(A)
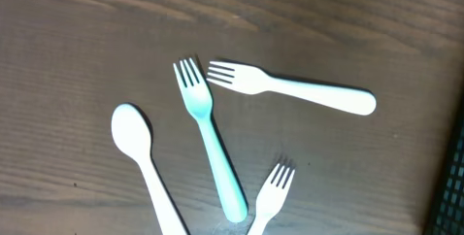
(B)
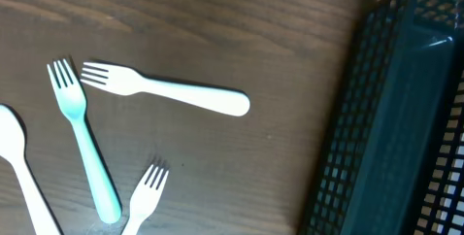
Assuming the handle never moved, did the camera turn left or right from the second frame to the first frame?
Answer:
left
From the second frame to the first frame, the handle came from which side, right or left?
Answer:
left
